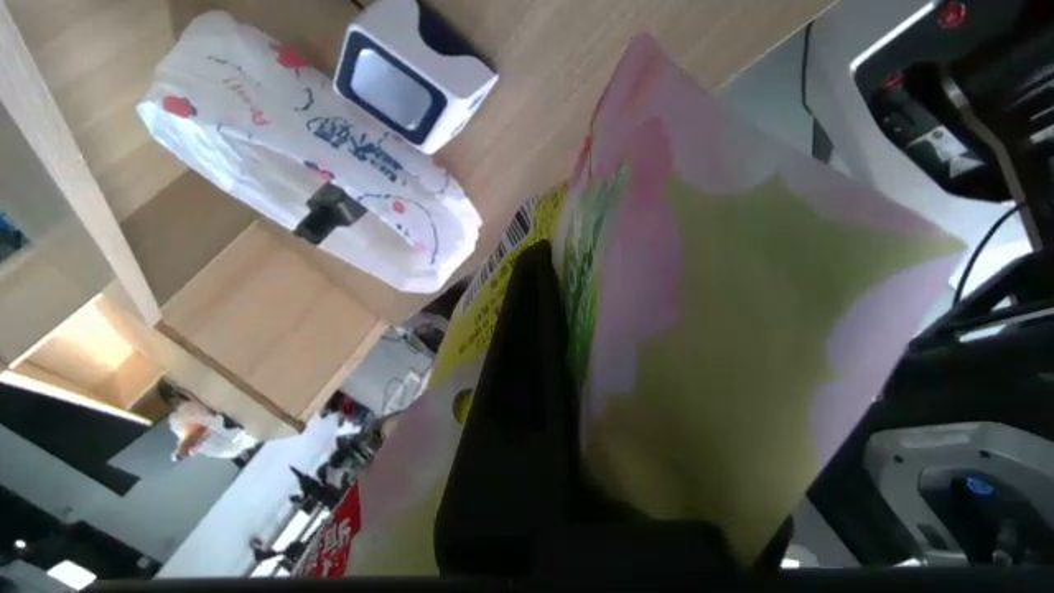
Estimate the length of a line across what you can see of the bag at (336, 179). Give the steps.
True size: about 33.9 cm
Edges: (170, 53), (454, 269)
Apparent size = sqrt((454 - 170)^2 + (269 - 53)^2) = 357 px
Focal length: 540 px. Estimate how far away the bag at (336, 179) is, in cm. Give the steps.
Depth = focal length * true size / apparent size = 540 * 33.9 / 357 = 51.3 cm
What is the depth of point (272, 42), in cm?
55.9
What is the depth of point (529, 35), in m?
0.397
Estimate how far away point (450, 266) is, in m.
0.574
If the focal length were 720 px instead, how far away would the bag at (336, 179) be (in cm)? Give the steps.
Depth = focal length * true size / apparent size = 720 * 33.9 / 357 = 68.4 cm
